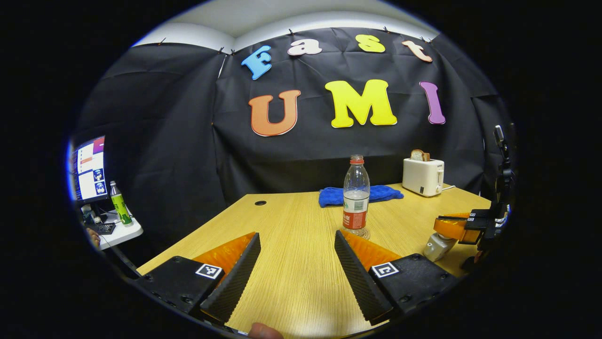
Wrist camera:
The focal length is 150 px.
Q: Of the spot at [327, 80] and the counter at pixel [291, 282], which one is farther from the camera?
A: spot at [327, 80]
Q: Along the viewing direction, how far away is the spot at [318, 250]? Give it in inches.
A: 10.9
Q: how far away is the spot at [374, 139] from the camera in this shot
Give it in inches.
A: 25.6
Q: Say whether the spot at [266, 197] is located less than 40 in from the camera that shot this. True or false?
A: true
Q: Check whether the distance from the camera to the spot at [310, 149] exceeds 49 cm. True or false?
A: true
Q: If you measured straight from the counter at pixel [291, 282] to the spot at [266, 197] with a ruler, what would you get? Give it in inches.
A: 20.2
